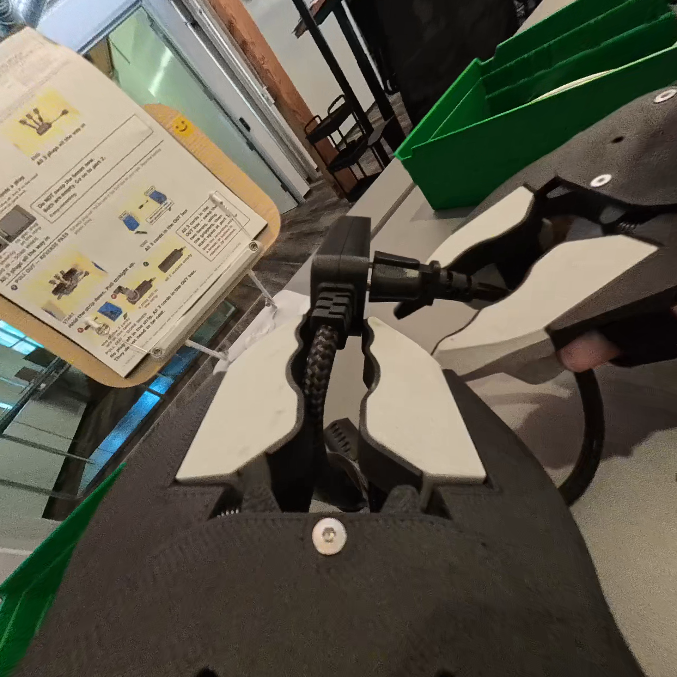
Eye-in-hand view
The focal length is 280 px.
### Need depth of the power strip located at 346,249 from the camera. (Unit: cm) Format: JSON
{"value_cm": 12.5}

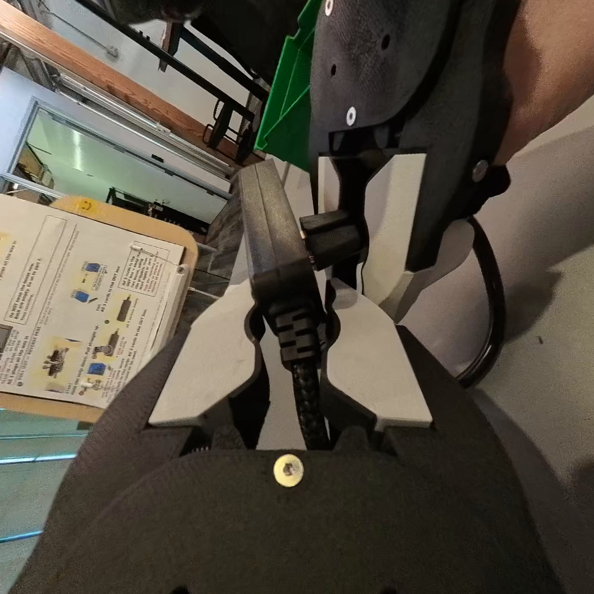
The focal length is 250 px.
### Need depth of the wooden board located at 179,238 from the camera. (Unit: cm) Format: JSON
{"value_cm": 43.6}

